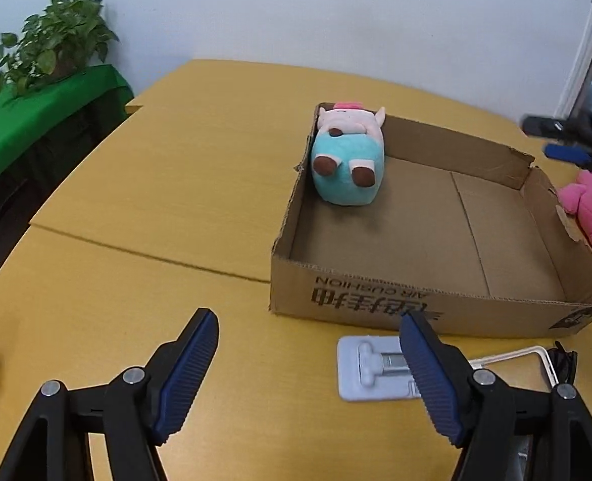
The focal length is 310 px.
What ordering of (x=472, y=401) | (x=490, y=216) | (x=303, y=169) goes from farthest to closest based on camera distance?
(x=490, y=216) → (x=303, y=169) → (x=472, y=401)

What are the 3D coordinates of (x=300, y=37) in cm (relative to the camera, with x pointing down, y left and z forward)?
(-61.2, -0.7, 79.5)

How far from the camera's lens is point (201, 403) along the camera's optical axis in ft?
0.784

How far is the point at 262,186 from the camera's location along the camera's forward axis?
0.436 meters

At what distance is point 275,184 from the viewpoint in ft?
1.453

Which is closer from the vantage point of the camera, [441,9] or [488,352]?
[488,352]

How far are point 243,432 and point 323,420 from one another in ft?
0.229

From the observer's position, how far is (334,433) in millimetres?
231

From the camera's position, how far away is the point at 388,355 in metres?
0.264

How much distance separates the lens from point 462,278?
13.78 inches

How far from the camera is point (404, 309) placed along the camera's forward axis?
10.46 inches

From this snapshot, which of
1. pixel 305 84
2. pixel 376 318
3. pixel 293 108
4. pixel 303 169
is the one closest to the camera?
pixel 376 318

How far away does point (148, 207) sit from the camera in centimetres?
39.1

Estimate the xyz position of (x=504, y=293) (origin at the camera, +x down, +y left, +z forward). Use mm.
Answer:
(73, -272, 336)

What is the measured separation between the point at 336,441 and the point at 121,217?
0.369m

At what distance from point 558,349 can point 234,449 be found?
0.392 meters

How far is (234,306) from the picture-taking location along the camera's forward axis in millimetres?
308

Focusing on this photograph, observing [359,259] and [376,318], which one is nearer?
[376,318]

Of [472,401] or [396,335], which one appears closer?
[472,401]

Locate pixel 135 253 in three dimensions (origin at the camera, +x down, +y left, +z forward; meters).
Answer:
(0.018, 0.195, 0.341)

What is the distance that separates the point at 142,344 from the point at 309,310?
170 mm

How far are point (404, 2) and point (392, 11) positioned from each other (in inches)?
1.91

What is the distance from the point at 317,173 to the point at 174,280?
0.651ft
